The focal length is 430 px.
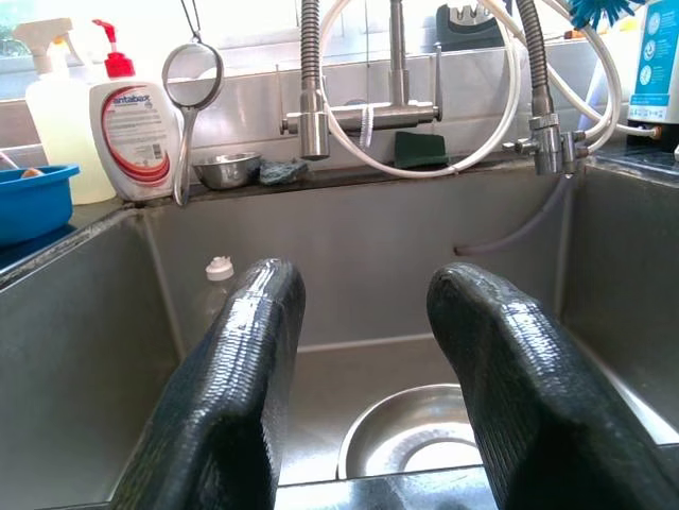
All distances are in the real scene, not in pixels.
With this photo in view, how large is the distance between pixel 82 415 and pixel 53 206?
0.19 metres

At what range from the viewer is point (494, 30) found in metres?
0.52

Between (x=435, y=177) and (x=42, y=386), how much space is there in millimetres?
420

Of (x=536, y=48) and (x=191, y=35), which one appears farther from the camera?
(x=191, y=35)

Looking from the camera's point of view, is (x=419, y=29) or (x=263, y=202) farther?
(x=419, y=29)

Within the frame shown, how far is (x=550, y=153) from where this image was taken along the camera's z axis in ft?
1.24

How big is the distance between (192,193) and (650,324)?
49.8cm

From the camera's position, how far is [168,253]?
0.51 m

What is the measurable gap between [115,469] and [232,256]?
243 mm

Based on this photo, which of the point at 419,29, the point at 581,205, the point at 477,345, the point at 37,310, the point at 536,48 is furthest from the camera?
the point at 419,29

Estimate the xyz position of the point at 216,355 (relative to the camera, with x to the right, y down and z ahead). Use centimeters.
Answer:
(-1.8, 1.5, 6.1)

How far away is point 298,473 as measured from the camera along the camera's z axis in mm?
392

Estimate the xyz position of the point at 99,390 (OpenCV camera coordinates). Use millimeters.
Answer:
(-218, 124, 380)

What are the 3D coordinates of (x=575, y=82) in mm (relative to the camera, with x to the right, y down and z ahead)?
(276, -201, 505)

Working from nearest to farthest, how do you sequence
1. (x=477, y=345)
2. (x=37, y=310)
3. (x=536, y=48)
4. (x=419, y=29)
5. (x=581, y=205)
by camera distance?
(x=477, y=345) → (x=37, y=310) → (x=536, y=48) → (x=581, y=205) → (x=419, y=29)

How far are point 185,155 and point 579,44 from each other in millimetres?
482

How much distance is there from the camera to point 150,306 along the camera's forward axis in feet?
1.61

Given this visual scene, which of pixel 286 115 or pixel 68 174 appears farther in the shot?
pixel 286 115

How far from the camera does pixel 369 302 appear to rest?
54.3 centimetres

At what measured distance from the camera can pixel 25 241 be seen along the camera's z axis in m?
0.38

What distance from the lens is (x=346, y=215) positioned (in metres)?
0.51

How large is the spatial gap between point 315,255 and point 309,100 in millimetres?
232

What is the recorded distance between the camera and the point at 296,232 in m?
0.51
